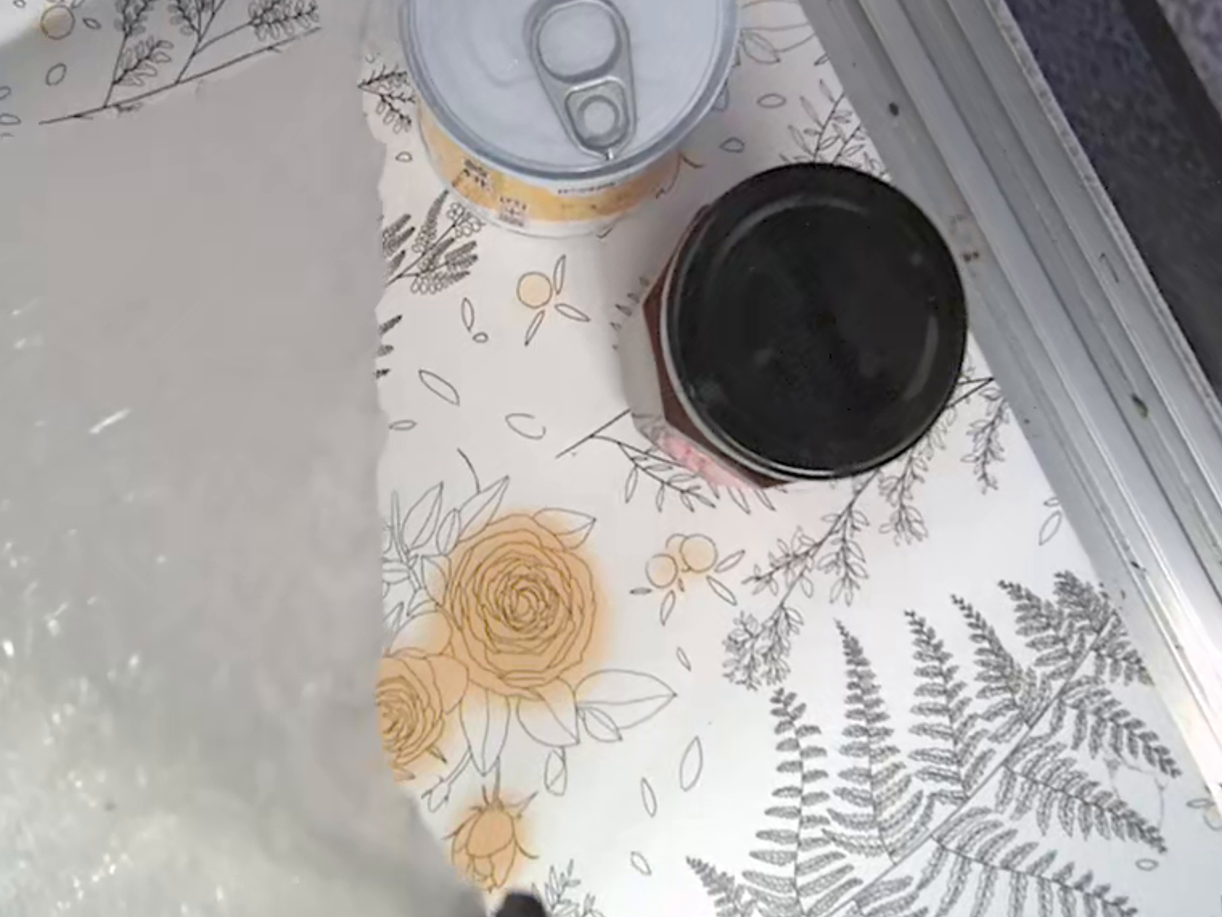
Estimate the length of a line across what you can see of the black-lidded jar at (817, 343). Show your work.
Physical span ≈ 5.6 cm
Edge pixels: (674, 254), (936, 418)
Span in the image = √((936 - 674)² + (418 - 254)²) = 309 px
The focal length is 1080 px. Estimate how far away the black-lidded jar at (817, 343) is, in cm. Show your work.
Distance from the camera = focal length × physical span / span in the image = 1080 × 5.6 / 309 = 19.6 cm
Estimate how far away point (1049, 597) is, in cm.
28.2
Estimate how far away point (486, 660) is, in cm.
28.1
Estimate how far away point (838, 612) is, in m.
0.281
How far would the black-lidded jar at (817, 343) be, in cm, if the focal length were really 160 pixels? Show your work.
Distance from the camera = focal length × physical span / span in the image = 160 × 5.6 / 309 = 2.9 cm
